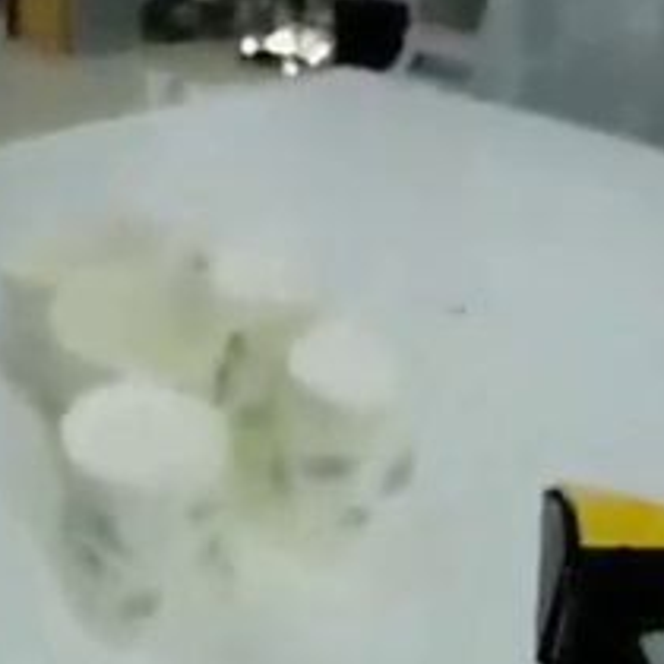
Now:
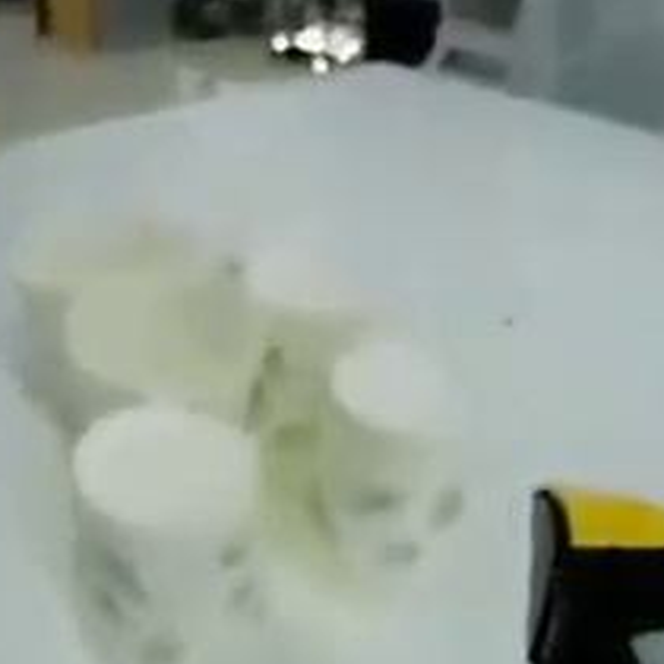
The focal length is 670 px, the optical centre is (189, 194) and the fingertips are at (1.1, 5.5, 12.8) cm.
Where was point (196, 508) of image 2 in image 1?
[169, 470]
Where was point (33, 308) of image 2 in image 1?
[15, 300]
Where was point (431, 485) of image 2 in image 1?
[382, 455]
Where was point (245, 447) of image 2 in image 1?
[212, 419]
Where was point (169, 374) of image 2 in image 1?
[143, 356]
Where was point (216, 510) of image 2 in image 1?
[190, 479]
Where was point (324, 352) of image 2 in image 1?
[281, 337]
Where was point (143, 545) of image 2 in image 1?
[124, 502]
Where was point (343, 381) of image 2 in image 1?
[298, 362]
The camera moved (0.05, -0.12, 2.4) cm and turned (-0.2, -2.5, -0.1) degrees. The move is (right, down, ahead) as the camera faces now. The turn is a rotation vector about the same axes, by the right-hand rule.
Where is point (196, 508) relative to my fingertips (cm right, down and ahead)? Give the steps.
Same point in image 1: (169, 470)
Lens distortion: too large to triangulate
Depth ≈ 15.9 cm
Right of the camera ≈ 0.2 cm
Down from the camera ≈ 8.1 cm
Offset = (right, down, depth) - fingertips = (0.2, 8.1, 15.9) - (1.1, 5.5, 12.8) = (-0.9, 2.6, 3.1) cm
If I closed now, would that point be between the fingertips? no
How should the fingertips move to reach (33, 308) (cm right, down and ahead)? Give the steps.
Same point in image 1: (15, 300)
Lens distortion: too large to triangulate
Depth ≈ 27.0 cm
Right of the camera ≈ -6.5 cm
Down from the camera ≈ 4.7 cm
Offset = (right, down, depth) - fingertips = (-6.5, 4.7, 27.0) - (1.1, 5.5, 12.8) = (-7.6, -0.8, 14.2) cm
If I closed now, would that point be between the fingertips? no
